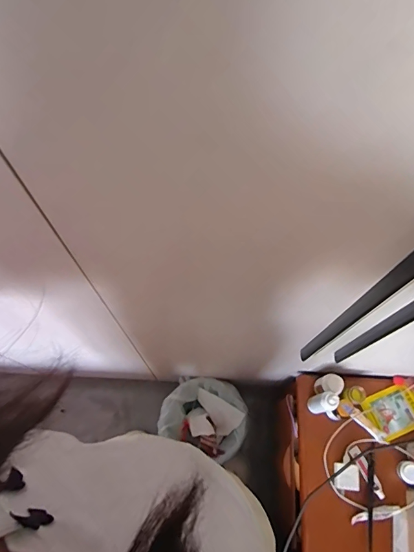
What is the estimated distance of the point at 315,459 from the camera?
1.01m

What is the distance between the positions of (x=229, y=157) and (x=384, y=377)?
35.37 inches

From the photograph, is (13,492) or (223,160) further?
(223,160)

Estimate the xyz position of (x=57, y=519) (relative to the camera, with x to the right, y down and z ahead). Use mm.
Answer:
(-94, 153, 257)

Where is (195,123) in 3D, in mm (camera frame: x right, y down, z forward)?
(-11, -137, 369)

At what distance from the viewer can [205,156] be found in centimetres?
39.4

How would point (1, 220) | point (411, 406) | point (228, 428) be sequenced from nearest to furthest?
1. point (1, 220)
2. point (411, 406)
3. point (228, 428)

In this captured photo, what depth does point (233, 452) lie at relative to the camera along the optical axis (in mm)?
1221

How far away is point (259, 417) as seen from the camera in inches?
69.51

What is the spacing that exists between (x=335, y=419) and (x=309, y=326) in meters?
0.45

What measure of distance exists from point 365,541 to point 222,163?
93.3cm

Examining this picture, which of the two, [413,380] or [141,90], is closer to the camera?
[141,90]

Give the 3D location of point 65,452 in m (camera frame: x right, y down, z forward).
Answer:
(-0.117, 0.146, 0.339)

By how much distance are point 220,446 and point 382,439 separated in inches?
18.56

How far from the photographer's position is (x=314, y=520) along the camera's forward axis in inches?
38.56

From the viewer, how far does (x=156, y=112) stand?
35.4 cm

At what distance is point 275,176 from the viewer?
403 mm

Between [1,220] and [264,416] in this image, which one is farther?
[264,416]

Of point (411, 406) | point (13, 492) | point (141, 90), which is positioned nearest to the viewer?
point (13, 492)

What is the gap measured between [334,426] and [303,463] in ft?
0.41

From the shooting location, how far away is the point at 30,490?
281mm

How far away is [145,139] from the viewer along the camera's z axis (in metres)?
0.37

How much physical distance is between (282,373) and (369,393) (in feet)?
0.77
